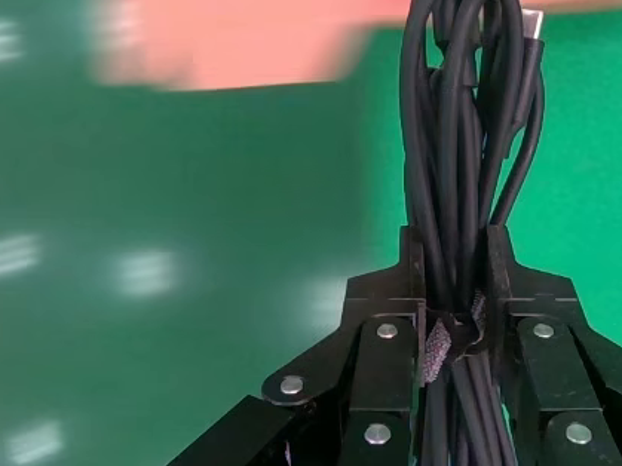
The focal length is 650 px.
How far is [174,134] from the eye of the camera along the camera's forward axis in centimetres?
48.1

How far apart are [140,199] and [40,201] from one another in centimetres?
9.7

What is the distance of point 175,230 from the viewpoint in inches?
19.47

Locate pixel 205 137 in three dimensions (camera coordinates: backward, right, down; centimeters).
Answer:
(-46.8, -7.1, -6.7)

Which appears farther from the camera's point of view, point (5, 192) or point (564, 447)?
point (5, 192)

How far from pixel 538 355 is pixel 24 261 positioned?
21.13 inches

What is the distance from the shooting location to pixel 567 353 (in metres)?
0.108

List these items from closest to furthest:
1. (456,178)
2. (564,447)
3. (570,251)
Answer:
(564,447) → (456,178) → (570,251)

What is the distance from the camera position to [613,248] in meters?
0.346

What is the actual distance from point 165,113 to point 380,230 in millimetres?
180

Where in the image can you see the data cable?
(465, 95)

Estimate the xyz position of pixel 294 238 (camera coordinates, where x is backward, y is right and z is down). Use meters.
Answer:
(-0.447, -0.009, 0.004)

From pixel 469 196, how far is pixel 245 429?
0.259 ft

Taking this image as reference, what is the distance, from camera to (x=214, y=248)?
0.480 m

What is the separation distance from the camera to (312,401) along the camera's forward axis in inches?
4.19

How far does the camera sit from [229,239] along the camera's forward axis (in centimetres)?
47.3

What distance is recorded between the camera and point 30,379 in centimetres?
59.4

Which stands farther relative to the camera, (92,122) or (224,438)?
(92,122)
